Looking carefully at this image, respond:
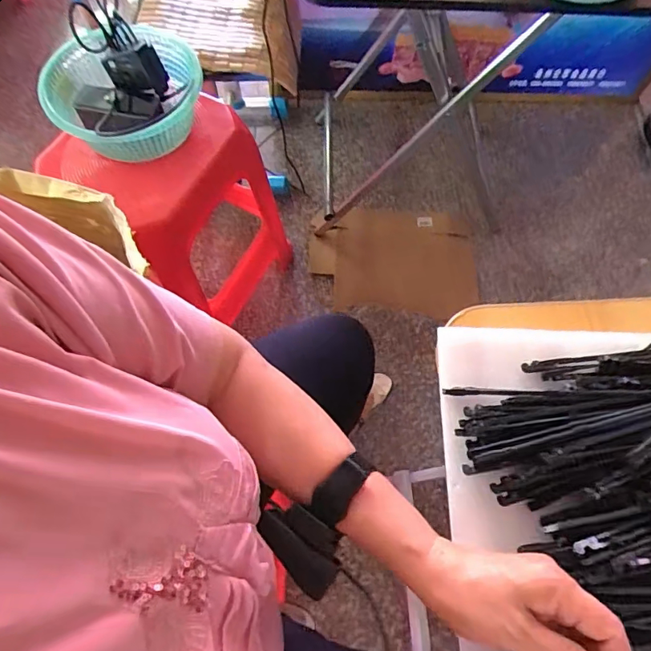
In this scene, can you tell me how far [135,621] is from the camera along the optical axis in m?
0.215

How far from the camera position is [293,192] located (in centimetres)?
139.1

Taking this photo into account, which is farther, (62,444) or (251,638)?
(251,638)

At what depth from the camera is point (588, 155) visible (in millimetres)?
1527

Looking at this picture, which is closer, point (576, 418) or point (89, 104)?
point (576, 418)

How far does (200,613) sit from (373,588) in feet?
2.796

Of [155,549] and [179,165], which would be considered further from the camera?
[179,165]

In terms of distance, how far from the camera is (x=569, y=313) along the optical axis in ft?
1.460

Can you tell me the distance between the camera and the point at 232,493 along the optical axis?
0.282 metres

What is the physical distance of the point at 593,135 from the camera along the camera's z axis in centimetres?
157.8

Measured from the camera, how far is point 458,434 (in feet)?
1.250

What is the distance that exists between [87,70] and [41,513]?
0.865 metres

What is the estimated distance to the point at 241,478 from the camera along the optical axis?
0.293 m

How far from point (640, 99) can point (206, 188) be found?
148.5 cm

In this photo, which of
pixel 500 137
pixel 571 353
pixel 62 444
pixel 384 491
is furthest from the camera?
pixel 500 137

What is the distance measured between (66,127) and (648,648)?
2.951 ft

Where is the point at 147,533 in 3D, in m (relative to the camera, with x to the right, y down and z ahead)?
(-0.087, 0.102, 0.232)

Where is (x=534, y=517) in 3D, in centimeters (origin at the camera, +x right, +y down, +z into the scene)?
(15.9, 14.6, 36.1)

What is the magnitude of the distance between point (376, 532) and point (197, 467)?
14.5cm

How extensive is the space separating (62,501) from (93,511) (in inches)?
0.62

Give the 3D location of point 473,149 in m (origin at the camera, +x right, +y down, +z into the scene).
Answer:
(0.464, -0.552, 1.491)

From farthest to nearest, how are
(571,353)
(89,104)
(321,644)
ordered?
1. (89,104)
2. (321,644)
3. (571,353)

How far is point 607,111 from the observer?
1542mm
